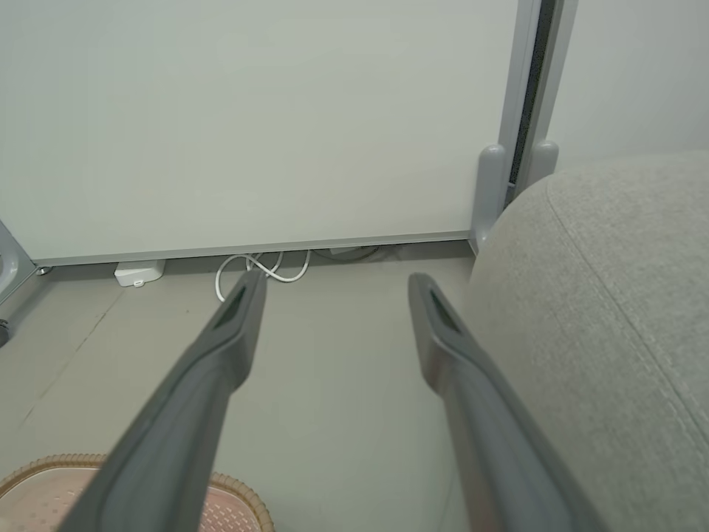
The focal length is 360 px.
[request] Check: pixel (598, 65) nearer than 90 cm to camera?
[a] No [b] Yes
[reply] [b] Yes
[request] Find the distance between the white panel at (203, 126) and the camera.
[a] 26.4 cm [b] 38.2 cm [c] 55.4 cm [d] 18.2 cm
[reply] [c] 55.4 cm
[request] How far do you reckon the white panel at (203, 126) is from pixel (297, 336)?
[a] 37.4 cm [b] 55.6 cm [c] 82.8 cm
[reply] [a] 37.4 cm
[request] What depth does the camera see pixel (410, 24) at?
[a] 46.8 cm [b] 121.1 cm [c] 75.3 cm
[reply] [a] 46.8 cm
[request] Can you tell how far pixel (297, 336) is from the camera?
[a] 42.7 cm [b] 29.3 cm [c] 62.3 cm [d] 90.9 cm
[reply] [c] 62.3 cm
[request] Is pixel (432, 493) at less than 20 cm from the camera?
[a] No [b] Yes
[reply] [a] No
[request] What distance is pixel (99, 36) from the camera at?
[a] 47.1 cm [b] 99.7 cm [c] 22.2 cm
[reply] [a] 47.1 cm
